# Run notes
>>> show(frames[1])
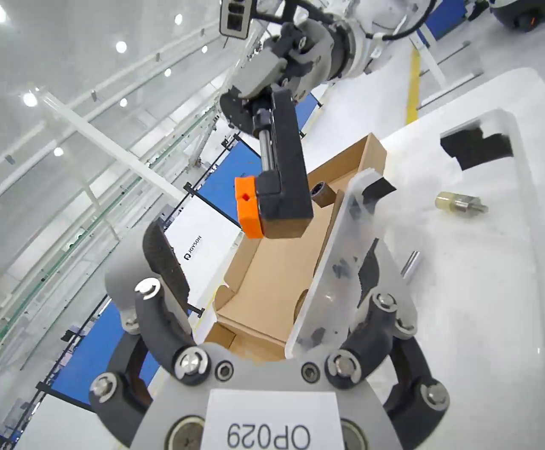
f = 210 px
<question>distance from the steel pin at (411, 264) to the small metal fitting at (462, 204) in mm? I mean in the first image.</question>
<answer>96 mm</answer>
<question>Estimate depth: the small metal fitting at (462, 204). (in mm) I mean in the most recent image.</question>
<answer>238 mm</answer>
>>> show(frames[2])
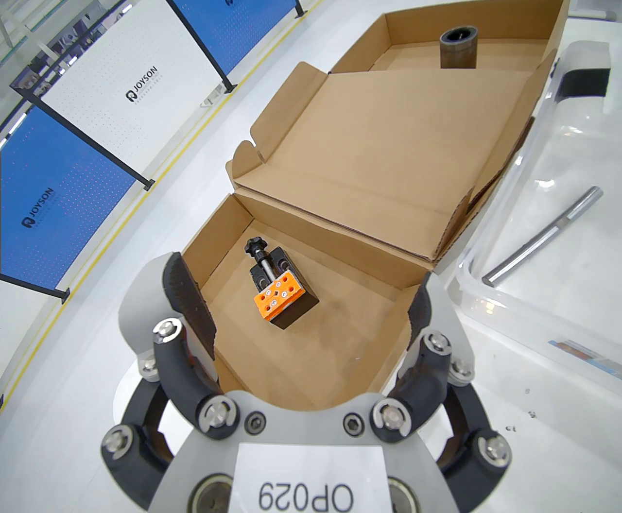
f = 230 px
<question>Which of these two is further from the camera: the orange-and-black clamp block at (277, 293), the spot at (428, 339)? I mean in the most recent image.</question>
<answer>the orange-and-black clamp block at (277, 293)</answer>
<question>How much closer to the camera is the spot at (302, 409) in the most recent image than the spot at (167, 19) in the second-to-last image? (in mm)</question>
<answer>3179 mm</answer>
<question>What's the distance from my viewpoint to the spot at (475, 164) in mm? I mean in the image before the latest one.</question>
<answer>228 mm</answer>
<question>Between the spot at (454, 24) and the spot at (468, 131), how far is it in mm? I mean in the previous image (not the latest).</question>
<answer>3357 mm</answer>
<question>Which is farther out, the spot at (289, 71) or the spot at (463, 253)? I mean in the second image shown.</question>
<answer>the spot at (289, 71)</answer>
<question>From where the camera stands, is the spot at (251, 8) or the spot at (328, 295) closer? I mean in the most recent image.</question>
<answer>the spot at (328, 295)</answer>
